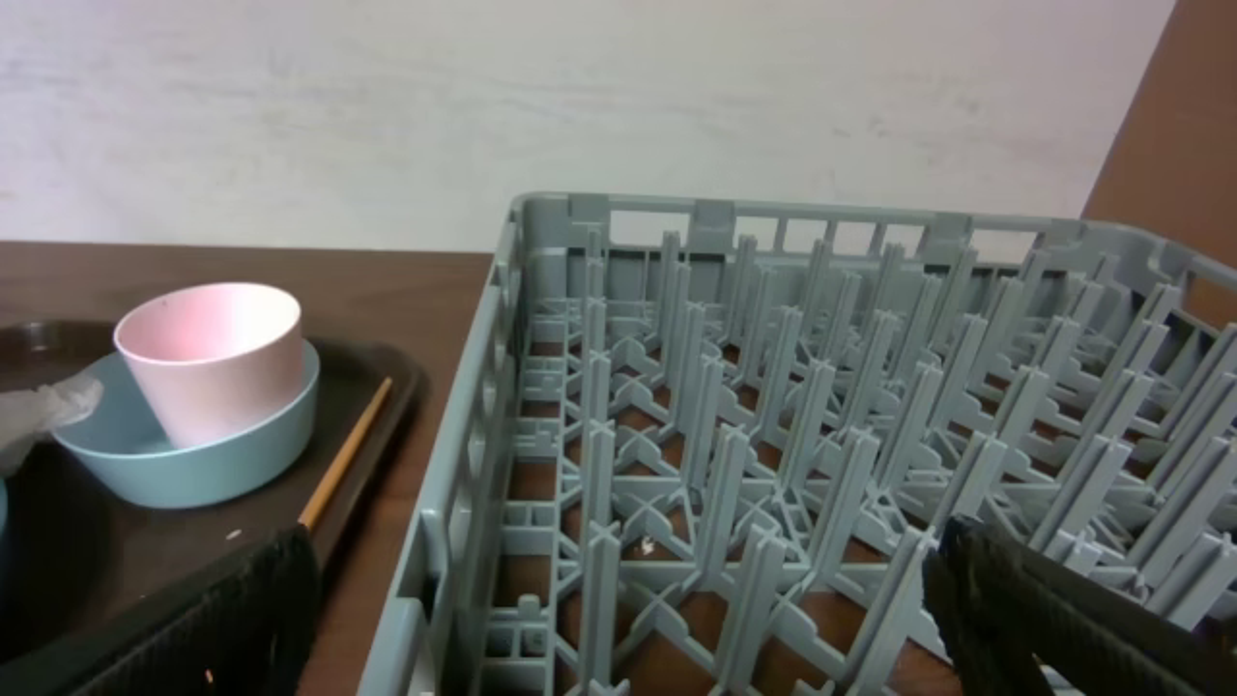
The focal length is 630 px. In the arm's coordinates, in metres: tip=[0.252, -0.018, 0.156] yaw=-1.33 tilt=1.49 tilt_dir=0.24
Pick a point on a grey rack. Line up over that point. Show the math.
Grey rack: at (774, 389)
Where the gripper would land: below the image
Error right in the image ~ 0.096 m
Error up in the image ~ 0.237 m
Image right, in the arm's axes = (cos(yaw), sin(yaw)) = (cos(-1.33), sin(-1.33)) = (0.238, -0.971)
Image up, in the arm's axes = (-sin(yaw), cos(yaw)) = (0.971, 0.238)
Move = error right * image right + error up * image up = 0.096 * (0.238, -0.971) + 0.237 * (0.971, 0.238) = (0.253, -0.037) m
New position = tip + move = (0.252, -0.018) + (0.253, -0.037) = (0.505, -0.055) m
Length of the move = sqrt(0.253**2 + (-0.037)**2) = 0.256 m
Lined up before the move (within 0.02 m)? 0.256 >= 0.02, so no
